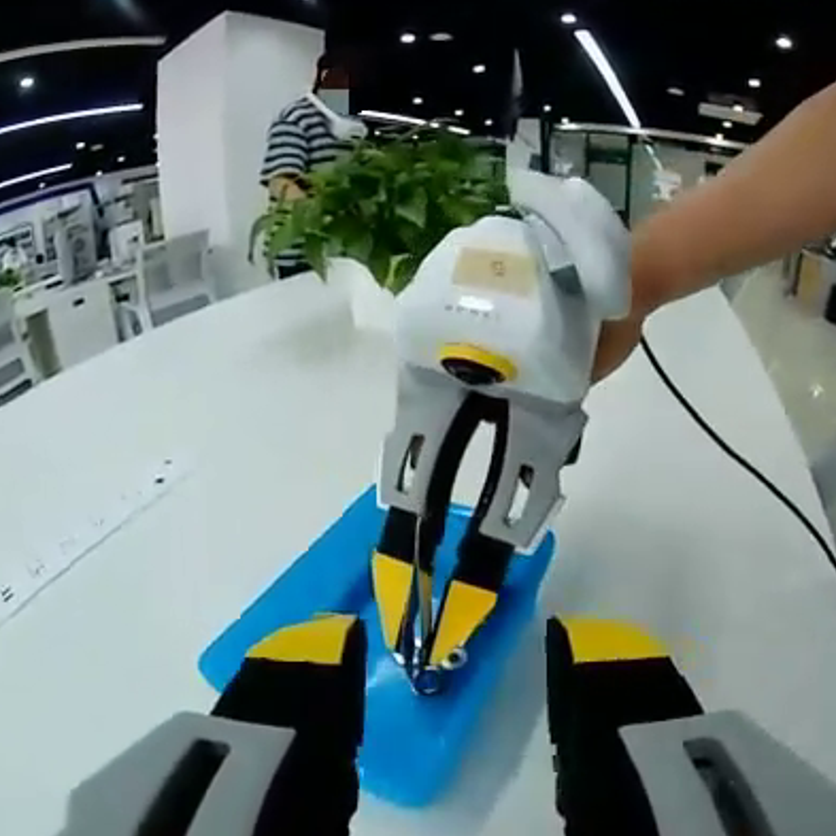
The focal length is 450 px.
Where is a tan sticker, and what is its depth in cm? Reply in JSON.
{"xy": [483, 271], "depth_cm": 13.3}
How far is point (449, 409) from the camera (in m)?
0.20
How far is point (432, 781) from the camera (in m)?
0.16
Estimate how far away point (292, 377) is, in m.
0.57
